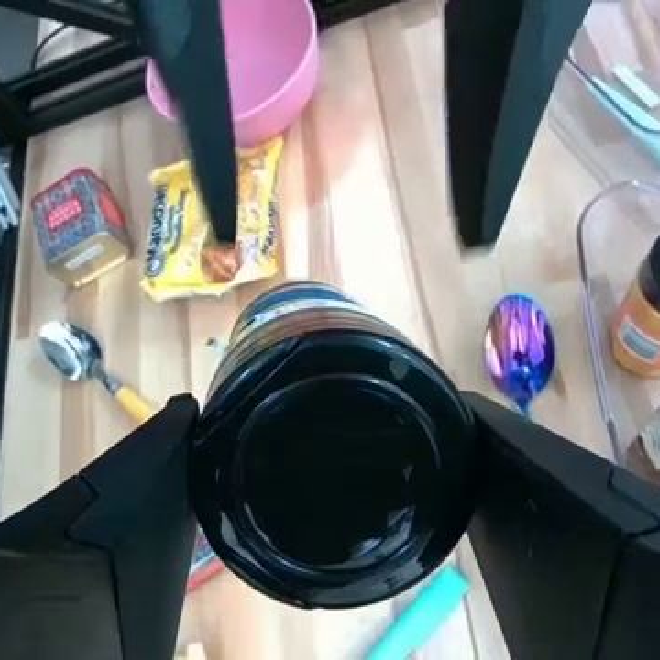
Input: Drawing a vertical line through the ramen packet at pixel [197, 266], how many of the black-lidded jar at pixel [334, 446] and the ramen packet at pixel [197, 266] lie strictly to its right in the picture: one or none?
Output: one
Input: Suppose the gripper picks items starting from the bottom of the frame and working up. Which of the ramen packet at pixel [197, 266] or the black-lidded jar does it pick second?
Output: the ramen packet
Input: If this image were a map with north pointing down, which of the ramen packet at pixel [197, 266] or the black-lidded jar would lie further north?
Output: the black-lidded jar
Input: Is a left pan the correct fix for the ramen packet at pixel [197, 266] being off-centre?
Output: yes
